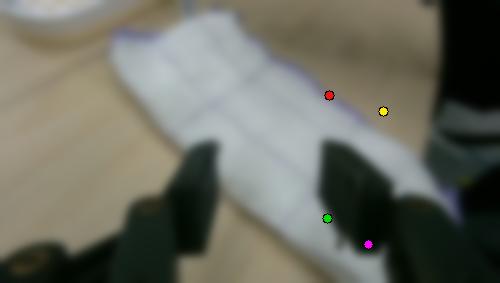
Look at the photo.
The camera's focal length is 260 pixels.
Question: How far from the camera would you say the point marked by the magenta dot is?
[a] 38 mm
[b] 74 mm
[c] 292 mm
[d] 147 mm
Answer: b

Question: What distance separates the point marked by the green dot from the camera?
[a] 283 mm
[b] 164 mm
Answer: b

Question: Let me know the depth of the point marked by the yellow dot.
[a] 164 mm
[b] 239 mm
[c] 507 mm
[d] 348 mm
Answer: b

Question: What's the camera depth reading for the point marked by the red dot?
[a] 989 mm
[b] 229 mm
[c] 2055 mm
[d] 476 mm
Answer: b

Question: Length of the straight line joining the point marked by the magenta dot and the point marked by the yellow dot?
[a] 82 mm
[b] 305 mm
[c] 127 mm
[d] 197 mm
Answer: d

